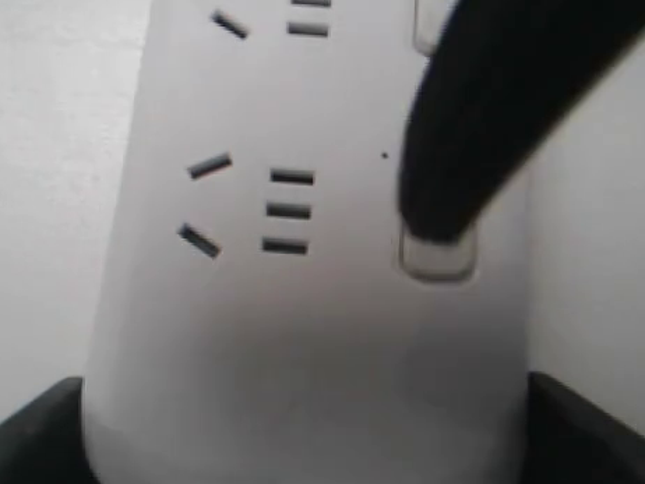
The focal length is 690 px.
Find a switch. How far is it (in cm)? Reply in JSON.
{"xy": [439, 255], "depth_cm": 11.2}
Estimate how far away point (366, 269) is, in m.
0.111
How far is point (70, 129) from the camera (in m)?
0.156
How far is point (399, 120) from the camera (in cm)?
11.8
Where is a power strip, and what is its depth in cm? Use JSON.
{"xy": [302, 329], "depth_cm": 10.8}
